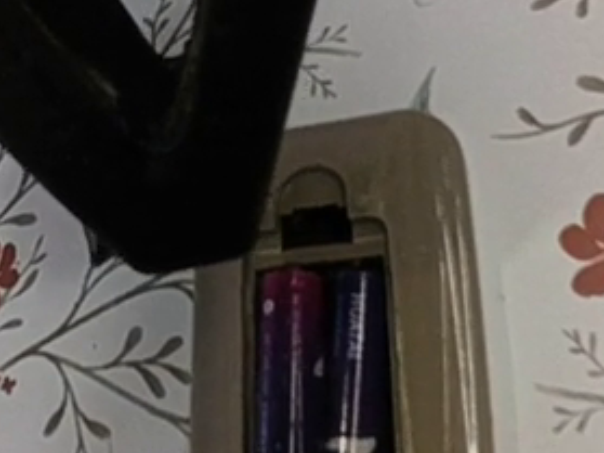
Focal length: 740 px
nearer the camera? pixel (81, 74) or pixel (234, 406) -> pixel (81, 74)
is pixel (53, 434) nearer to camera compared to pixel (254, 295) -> no
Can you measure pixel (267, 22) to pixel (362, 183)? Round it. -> 2 in
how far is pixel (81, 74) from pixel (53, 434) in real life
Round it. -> 4 in
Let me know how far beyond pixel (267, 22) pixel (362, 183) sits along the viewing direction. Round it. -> 2 in
